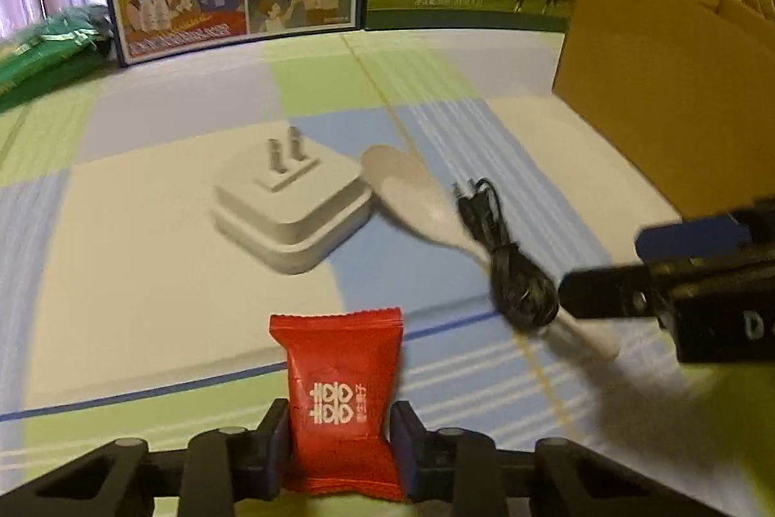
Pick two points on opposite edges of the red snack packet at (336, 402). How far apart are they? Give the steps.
True size ≈ 5.9 cm
Edges: (336, 315), (336, 492)
Apparent size = 492 − 315 = 177 px
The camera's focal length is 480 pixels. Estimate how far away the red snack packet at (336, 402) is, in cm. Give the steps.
Distance from the camera = focal length × true size / apparent size = 480 × 5.9 / 177 = 16.0 cm
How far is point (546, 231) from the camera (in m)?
0.24
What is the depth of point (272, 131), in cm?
28.8
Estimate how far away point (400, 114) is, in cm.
30.4
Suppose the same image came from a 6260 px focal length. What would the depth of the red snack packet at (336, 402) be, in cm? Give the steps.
Distance from the camera = focal length × true size / apparent size = 6260 × 5.9 / 177 = 208.7 cm
